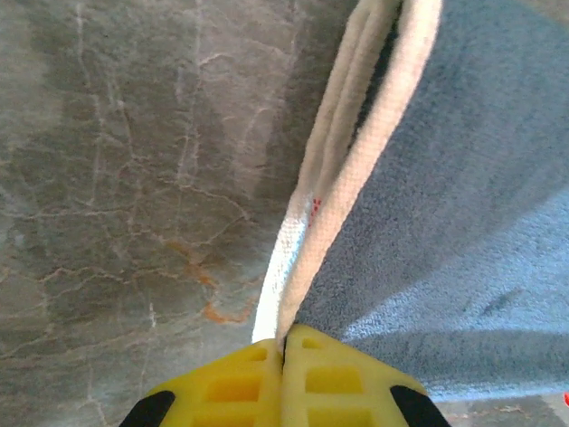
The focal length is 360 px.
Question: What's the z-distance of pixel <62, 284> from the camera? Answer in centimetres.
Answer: 8.1 centimetres

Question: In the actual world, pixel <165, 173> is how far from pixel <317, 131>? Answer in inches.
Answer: 1.5 inches

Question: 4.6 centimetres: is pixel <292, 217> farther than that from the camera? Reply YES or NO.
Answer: YES

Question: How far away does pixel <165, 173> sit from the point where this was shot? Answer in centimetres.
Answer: 8.1 centimetres

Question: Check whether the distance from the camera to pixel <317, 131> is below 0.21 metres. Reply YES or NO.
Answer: YES

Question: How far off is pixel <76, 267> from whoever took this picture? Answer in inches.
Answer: 3.2 inches

